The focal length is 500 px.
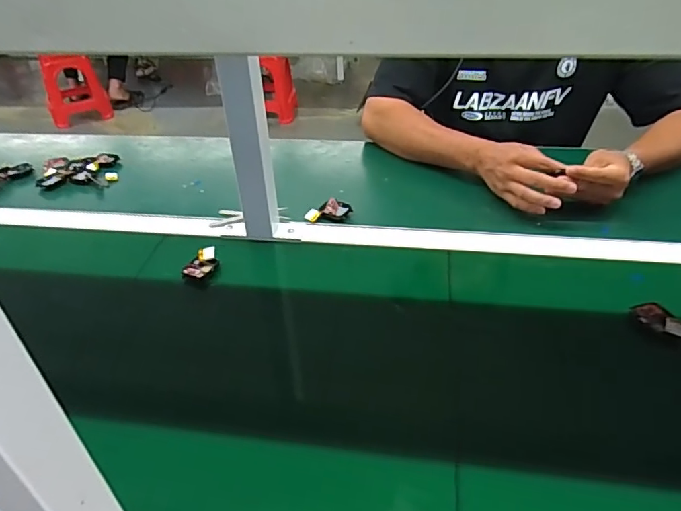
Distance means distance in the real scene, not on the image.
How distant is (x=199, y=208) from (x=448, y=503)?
578 millimetres

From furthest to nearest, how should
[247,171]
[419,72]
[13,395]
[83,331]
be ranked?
[419,72], [247,171], [83,331], [13,395]

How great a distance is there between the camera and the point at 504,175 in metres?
0.715

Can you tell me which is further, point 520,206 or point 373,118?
point 373,118

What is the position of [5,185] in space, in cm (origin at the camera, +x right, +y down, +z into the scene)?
(-58.3, -12.2, 85.2)

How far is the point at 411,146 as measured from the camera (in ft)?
2.763

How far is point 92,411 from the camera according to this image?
18.45 inches

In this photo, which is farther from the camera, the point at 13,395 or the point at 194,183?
the point at 194,183

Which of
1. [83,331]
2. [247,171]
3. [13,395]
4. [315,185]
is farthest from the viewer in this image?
[315,185]

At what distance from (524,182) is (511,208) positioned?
0.063m

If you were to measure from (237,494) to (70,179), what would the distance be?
2.238 ft

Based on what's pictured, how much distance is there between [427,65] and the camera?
878 mm

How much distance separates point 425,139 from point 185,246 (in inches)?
16.44

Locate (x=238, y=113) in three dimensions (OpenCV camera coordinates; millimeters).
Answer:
(-122, -169, 588)

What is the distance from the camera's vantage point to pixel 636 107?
0.891 metres

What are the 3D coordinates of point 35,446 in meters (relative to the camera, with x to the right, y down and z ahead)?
(-0.167, 0.104, 0.271)

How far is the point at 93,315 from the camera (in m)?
0.474

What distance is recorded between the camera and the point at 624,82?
0.872m

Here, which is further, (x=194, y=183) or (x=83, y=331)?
(x=194, y=183)

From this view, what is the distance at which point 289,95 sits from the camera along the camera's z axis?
2.828 metres

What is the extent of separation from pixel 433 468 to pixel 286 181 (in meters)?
0.503

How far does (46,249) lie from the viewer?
0.589 meters

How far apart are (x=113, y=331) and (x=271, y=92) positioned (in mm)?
2476
